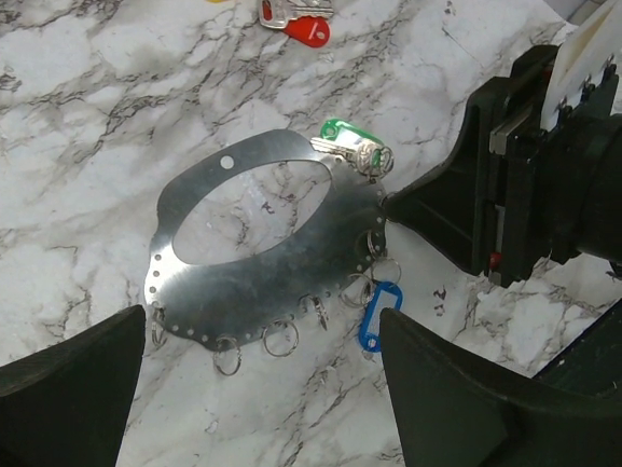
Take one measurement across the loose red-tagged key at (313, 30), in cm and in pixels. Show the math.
Real size ≈ 2.7 cm
Edges: (292, 20), (328, 38)
Apparent size = √((328 − 292)² + (38 − 20)²) = 40 px
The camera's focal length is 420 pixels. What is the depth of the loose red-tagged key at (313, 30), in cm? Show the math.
Distance = focal length × real size / apparent size = 420 × 2.7 / 40 = 28.4 cm
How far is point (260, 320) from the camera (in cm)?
26.8
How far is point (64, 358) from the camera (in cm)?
9.7
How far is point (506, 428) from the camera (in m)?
0.066
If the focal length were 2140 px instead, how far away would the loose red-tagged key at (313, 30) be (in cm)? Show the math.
Distance = focal length × real size / apparent size = 2140 × 2.7 / 40 = 144.4 cm
